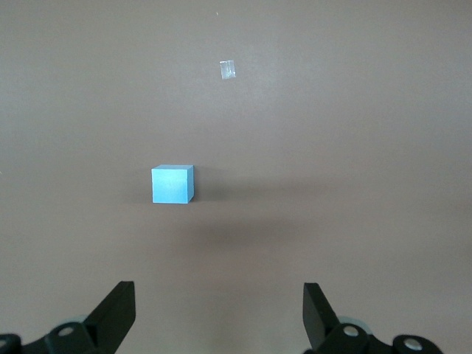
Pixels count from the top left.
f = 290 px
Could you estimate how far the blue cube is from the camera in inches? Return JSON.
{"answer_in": 18.8}
